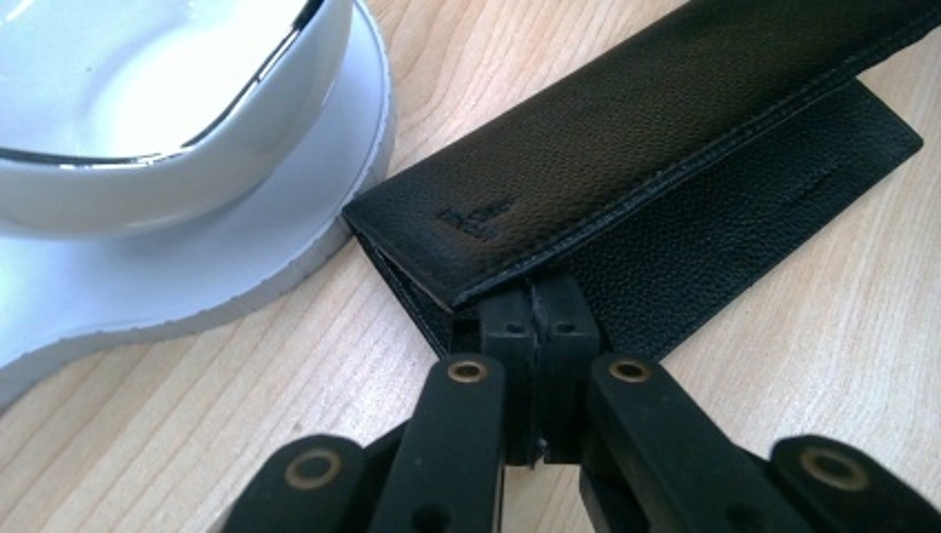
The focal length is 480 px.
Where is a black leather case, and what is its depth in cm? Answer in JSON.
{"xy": [651, 180], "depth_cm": 9.7}
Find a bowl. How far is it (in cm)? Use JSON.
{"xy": [165, 94], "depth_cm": 16.6}
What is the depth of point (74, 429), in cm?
14.6
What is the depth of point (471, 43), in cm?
19.8
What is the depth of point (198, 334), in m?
0.157
